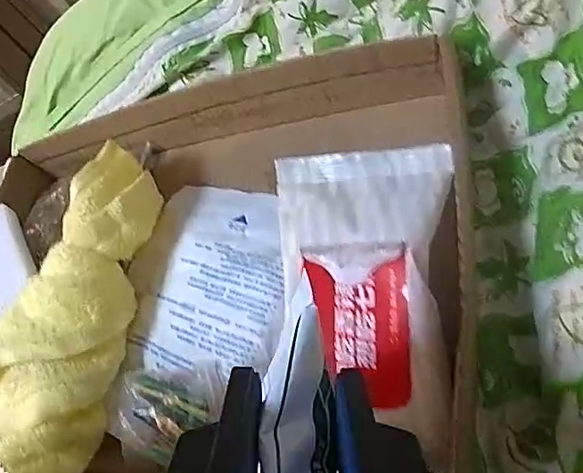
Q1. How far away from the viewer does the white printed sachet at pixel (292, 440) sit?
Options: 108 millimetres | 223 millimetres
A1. 108 millimetres

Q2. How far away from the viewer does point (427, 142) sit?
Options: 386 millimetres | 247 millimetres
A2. 247 millimetres

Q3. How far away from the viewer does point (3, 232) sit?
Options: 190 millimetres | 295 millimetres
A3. 295 millimetres

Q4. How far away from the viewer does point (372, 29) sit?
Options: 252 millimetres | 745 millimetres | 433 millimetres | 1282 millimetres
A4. 252 millimetres

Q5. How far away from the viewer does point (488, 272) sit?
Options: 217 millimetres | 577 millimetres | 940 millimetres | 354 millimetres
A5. 217 millimetres

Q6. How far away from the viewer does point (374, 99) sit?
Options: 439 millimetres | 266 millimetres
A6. 266 millimetres

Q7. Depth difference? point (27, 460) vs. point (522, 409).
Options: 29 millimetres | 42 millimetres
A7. 42 millimetres

